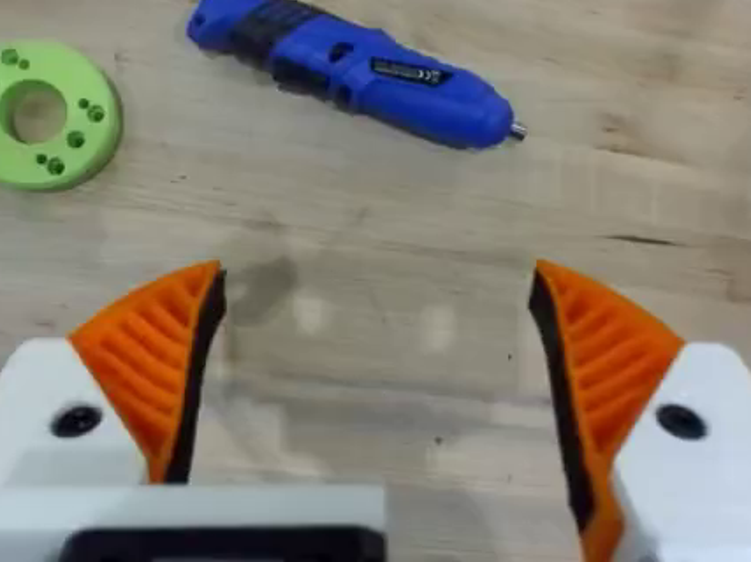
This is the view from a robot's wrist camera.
Q1. How far is the thick blue cylindrical screwdriver from me, looking through this camera, in millimeters?
A1. 371 mm.

Q2. Judging by the image, how wide do you think the thick blue cylindrical screwdriver is, in millimeters?
A2. 50 mm.

Q3. Report the longest visible dimension of the thick blue cylindrical screwdriver. Report lengths in millimeters.
A3. 220 mm.

